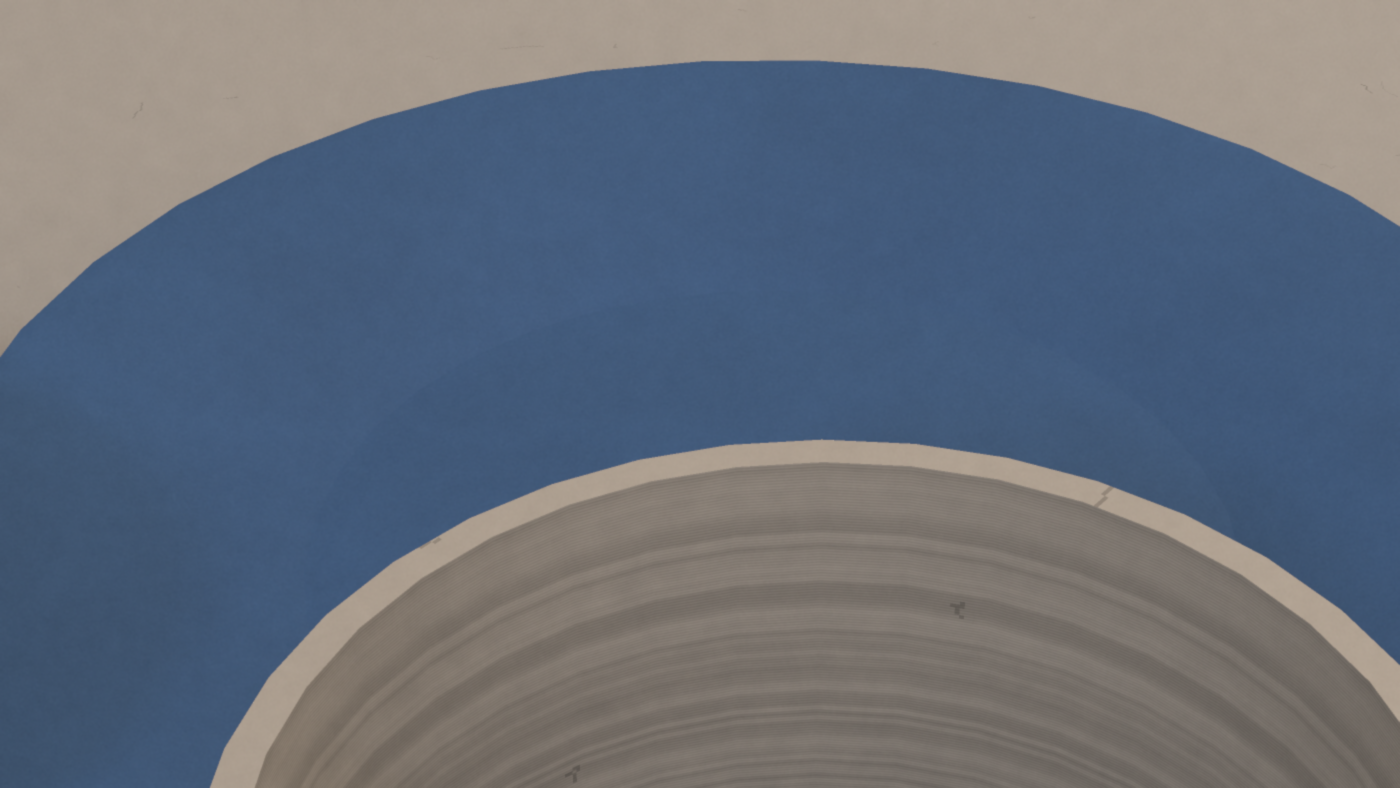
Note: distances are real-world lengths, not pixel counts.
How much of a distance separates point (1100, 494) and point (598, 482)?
0.04m

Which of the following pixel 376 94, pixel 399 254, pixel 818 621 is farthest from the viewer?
pixel 376 94

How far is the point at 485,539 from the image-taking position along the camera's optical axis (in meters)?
0.18

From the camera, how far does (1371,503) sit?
347 millimetres

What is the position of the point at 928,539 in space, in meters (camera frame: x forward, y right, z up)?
(0.192, 0.018, -0.012)

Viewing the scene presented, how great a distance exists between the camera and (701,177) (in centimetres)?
42.3

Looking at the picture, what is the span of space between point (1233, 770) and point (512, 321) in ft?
0.75

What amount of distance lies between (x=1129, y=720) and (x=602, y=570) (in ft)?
0.15

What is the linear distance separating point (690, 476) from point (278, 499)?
181mm

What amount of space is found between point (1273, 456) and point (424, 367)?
135 millimetres

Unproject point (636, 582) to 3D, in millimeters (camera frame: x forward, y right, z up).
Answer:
(192, -5, -15)

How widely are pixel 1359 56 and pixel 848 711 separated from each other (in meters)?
0.32

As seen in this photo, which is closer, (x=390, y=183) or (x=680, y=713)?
(x=680, y=713)

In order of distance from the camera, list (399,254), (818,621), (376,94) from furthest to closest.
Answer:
(376,94)
(399,254)
(818,621)

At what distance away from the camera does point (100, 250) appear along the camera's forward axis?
429 millimetres

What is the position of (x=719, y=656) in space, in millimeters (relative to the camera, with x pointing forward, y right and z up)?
(200, 2, -22)

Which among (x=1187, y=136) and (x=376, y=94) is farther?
(x=376, y=94)

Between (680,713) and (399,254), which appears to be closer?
(680,713)

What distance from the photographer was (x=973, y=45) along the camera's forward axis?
0.49 meters

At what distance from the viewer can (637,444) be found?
1.220ft

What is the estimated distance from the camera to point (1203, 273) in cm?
39.4

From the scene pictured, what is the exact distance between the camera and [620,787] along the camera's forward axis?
8.04 inches

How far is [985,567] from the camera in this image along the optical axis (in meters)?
0.19
